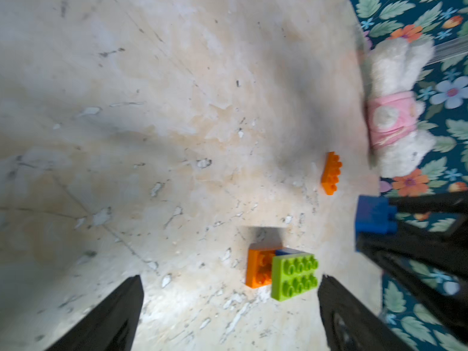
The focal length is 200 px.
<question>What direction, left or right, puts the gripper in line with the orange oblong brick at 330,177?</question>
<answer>right</answer>
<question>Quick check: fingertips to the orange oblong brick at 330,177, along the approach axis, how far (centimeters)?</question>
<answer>approx. 22.3 centimeters</answer>
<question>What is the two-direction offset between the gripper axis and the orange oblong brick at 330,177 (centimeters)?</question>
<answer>15.7 centimeters to the right, 6.4 centimeters down</answer>
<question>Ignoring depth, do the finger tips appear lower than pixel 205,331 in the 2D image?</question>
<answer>no</answer>
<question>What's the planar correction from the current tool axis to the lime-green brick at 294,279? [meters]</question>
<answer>0.055 meters to the right, 0.073 meters down</answer>
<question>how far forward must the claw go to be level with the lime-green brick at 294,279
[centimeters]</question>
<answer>approx. 5.8 centimeters</answer>
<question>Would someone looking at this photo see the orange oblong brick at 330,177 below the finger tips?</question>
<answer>no</answer>
